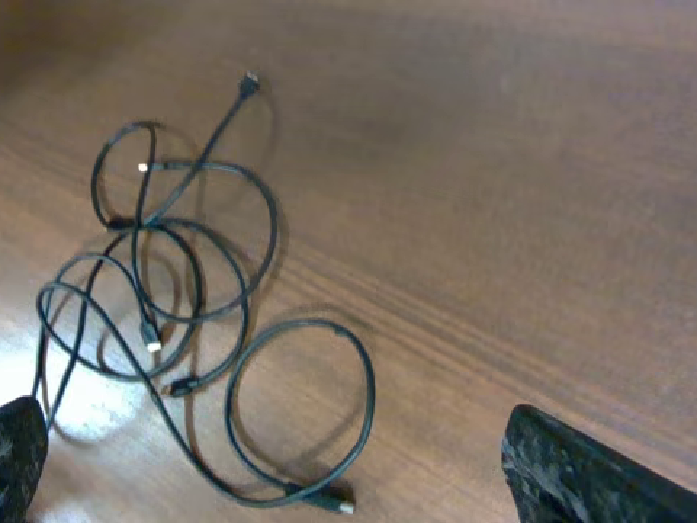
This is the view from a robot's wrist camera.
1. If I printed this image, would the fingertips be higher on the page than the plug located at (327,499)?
yes
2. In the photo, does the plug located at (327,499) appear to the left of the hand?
no
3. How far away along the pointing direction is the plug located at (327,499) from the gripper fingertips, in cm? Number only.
16.6
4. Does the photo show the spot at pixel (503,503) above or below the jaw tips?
below
